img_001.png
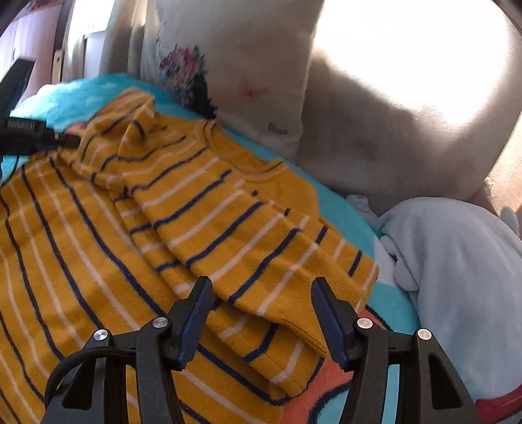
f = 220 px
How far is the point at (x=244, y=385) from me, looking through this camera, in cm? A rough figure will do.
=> 12
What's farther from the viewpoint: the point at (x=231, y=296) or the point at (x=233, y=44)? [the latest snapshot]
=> point at (x=233, y=44)
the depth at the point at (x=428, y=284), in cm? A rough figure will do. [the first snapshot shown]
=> 17
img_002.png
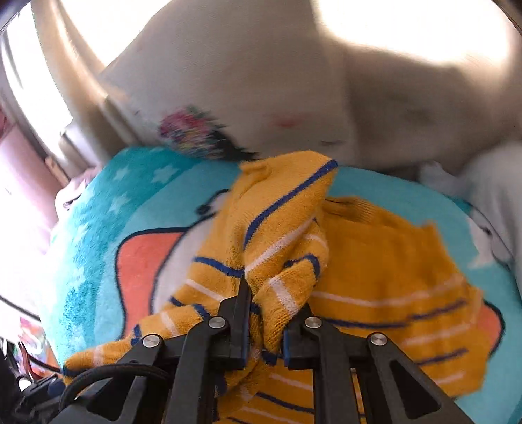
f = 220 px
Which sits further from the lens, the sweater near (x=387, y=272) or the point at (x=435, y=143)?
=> point at (x=435, y=143)
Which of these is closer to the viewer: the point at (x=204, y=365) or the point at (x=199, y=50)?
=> point at (x=204, y=365)
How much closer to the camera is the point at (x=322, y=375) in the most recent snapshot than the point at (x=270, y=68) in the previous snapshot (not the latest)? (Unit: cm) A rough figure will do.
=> 20
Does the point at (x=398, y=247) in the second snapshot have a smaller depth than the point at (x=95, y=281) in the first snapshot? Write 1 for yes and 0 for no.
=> 0
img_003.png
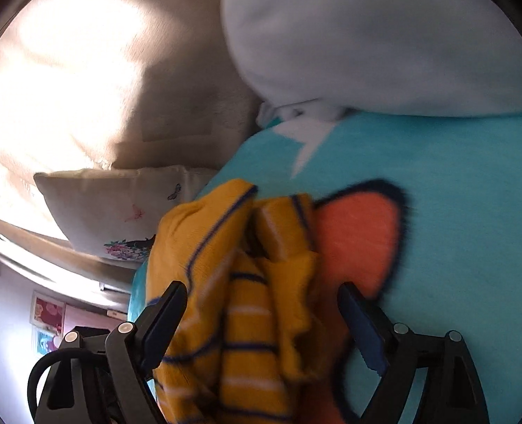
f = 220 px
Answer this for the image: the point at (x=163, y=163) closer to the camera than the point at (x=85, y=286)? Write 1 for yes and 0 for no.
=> 1
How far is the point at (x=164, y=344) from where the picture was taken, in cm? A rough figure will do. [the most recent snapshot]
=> 8
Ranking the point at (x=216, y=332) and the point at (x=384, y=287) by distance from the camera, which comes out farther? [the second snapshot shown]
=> point at (x=384, y=287)
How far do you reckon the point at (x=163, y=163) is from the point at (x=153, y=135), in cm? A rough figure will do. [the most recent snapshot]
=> 6
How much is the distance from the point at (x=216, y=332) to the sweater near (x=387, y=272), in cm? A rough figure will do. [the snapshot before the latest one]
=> 17
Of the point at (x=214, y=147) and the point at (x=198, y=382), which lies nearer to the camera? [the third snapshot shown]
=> point at (x=198, y=382)
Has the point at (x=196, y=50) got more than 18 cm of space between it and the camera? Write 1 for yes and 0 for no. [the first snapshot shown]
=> 1
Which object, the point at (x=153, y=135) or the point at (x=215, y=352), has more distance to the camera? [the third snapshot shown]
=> point at (x=153, y=135)
